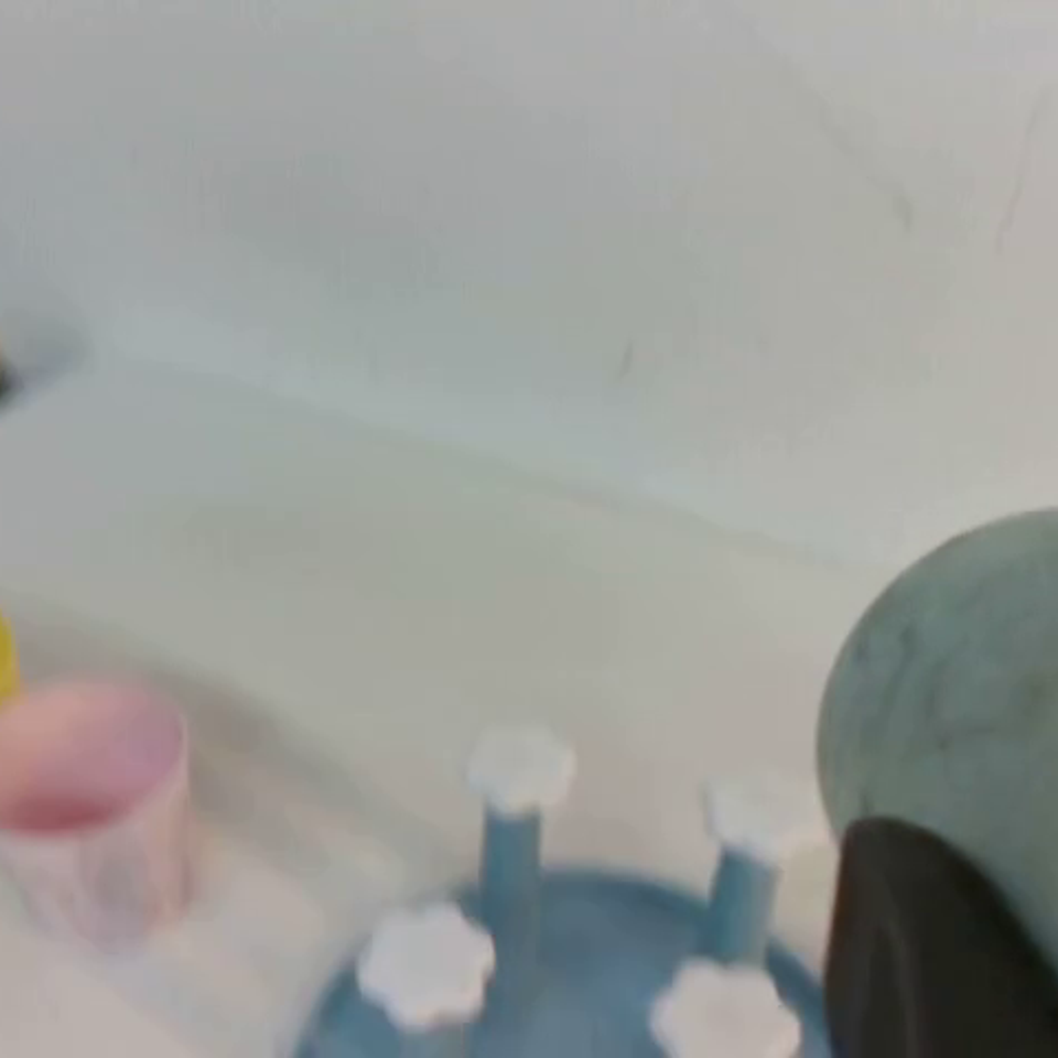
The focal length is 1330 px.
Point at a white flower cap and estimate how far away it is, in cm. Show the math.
Position in the image: (428, 959)
Edges: (357, 981), (494, 955)
Size in the image = √((494 - 357)² + (981 - 955)²) = 139 px
Real size ≈ 3.2 cm
Depth = focal length × real size / size in the image = 1330 × 3.2 / 139 = 30.6 cm
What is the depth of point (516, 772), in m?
0.360
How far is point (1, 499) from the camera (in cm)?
69.4
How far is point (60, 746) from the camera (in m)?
0.487
